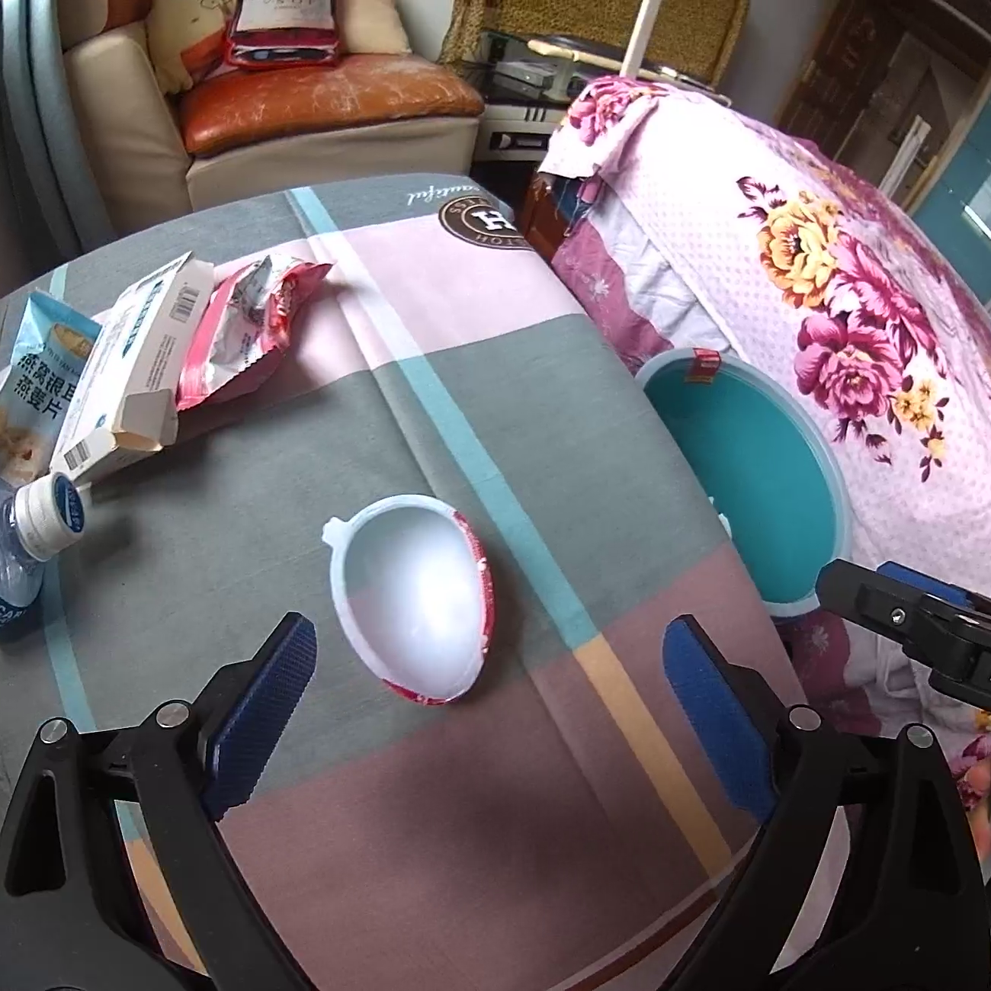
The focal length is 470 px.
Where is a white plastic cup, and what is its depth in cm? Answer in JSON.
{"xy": [416, 595], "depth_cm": 16.1}
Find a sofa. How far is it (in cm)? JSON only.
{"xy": [317, 123], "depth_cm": 63.0}
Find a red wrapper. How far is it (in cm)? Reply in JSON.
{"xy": [241, 328], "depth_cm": 19.2}
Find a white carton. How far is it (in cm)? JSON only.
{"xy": [134, 367], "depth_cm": 15.6}
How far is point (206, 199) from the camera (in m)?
0.65
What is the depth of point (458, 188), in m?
0.32
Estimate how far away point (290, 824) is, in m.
0.13
